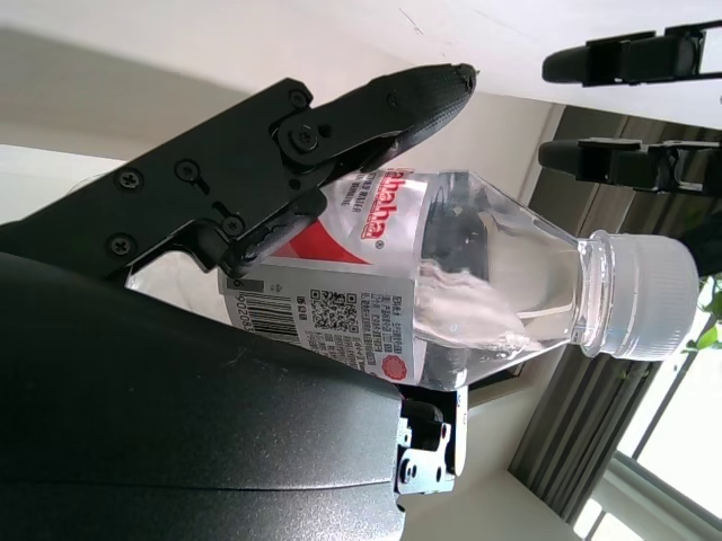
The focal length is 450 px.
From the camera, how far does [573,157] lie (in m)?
0.26
